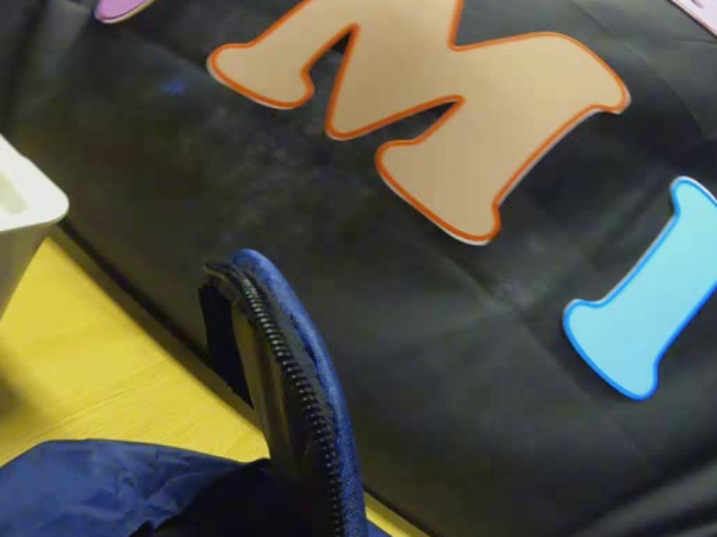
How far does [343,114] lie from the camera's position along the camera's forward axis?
0.44 meters

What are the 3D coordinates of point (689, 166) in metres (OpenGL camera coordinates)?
(0.394, 0.171, -0.422)

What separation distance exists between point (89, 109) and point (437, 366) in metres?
0.57

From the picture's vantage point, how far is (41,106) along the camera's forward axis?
496 mm

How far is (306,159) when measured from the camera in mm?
460

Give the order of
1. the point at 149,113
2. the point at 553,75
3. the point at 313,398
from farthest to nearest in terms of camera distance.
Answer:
the point at 149,113, the point at 553,75, the point at 313,398

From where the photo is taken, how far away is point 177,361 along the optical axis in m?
0.49

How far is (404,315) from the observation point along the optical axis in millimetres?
467

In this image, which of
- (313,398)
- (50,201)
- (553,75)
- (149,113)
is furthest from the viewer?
(149,113)

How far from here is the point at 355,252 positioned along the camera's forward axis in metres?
0.47

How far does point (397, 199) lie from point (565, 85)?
0.24 metres

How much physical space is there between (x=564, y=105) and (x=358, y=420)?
46.4 cm

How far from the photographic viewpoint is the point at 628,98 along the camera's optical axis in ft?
1.33

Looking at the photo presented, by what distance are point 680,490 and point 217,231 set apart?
727 mm

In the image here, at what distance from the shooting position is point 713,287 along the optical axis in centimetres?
42.8

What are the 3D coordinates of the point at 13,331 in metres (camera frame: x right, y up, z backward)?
(-0.325, -0.045, -0.326)

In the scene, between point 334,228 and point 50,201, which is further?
point 334,228

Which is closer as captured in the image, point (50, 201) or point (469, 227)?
point (50, 201)

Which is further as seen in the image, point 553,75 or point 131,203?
point 131,203

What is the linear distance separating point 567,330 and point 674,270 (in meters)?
0.17

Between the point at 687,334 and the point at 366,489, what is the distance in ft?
1.53

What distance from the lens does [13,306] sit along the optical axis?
0.35 metres

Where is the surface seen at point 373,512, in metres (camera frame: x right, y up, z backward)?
(0.020, -0.342, -0.477)
